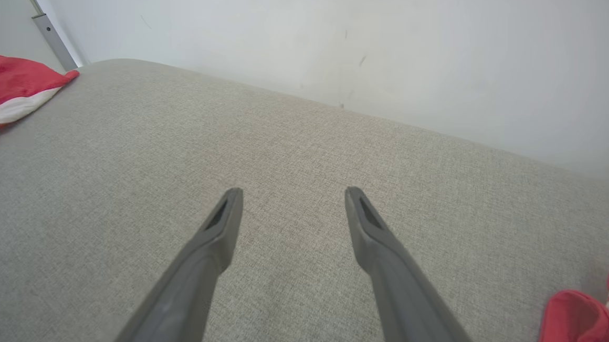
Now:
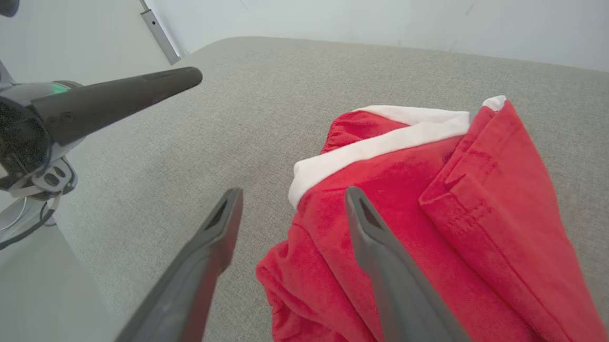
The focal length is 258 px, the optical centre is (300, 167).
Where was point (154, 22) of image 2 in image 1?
[49, 28]
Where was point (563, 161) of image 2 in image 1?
hidden
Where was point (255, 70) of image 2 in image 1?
[107, 109]
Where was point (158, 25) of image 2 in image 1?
[55, 32]
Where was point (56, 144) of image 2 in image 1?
out of view
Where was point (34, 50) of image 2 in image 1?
out of view
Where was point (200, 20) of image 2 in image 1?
[101, 32]
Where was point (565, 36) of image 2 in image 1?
[448, 98]
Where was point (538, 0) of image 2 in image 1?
[423, 60]
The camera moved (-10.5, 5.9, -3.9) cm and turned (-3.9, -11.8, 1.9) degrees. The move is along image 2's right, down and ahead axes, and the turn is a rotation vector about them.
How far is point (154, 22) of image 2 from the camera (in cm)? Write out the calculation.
In image 1: (49, 28)
Lens distortion: too large to triangulate
Depth ≈ 95.9 cm
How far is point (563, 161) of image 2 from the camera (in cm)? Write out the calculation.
In image 1: hidden, so can't triangulate
Depth ≈ 17.7 cm
